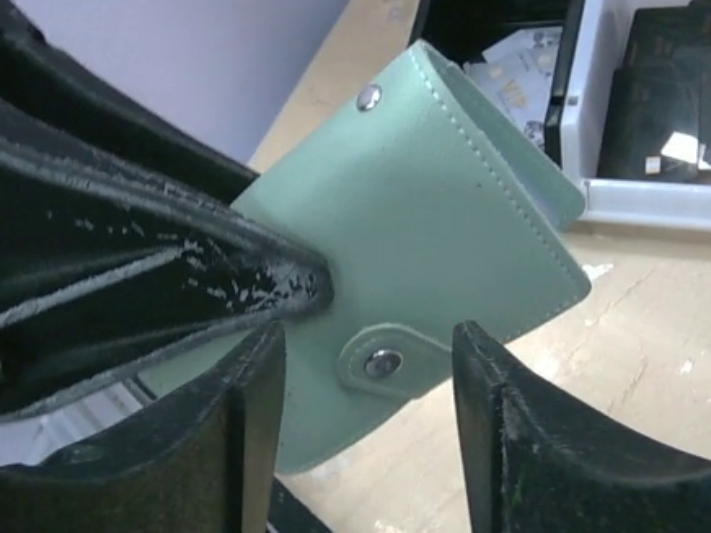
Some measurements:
Of pixel 569,80 and pixel 66,321, the one with the larger depth is pixel 569,80.
The camera is separated from pixel 51,95 by 0.143 m.
Pixel 5,139 has a depth from the camera of 0.111 m.
The photo places pixel 216,114 at a depth of 0.595 m.
Pixel 126,429 has a depth from the camera of 0.088 m.
